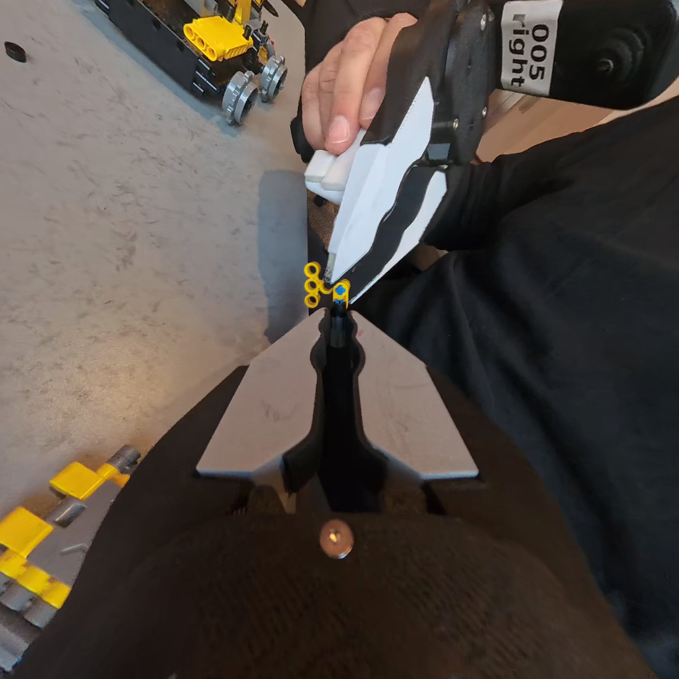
is the surface at x=138, y=295 further away than 70 mm from cam
Write 1 for yes and 0 for no.
=> 1
Range to the small yellow T-shaped beam at pixel x=313, y=285? (Unit: millimetres) No need to be exact.
=> 156 mm
whether the yellow-grey assembly at pixel x=36, y=532 is farther from the viewer than the short black axle at pixel x=337, y=330
Write 1 for yes and 0 for no.
=> 0
What's the distance to the surface at x=173, y=20 from the camera position? (Unit: millimetres) No need to be exact.
=> 197 mm
